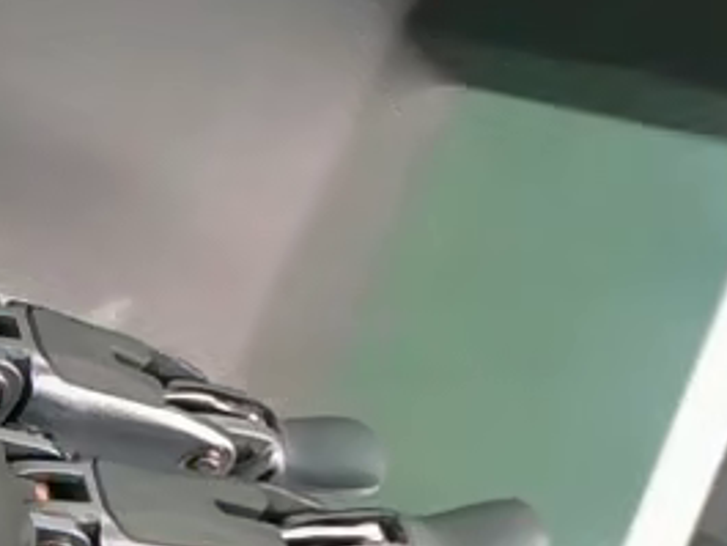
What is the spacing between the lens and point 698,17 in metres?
0.317

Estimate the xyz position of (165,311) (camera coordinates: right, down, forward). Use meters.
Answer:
(-0.054, 0.011, 0.339)

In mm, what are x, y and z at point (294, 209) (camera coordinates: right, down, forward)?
(-20, -19, 366)

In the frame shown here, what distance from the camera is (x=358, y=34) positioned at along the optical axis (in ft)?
1.206

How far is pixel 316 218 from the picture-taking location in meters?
0.373

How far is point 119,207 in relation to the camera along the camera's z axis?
320 mm

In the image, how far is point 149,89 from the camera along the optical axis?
0.318 meters

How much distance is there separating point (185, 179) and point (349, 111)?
6.5cm

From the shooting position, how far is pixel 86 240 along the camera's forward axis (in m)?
0.315

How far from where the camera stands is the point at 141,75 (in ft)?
1.034

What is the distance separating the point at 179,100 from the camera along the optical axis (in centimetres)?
32.6

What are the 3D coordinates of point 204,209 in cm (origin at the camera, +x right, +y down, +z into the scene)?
(-4.4, -1.8, 34.2)

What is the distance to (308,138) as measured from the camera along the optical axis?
363 mm
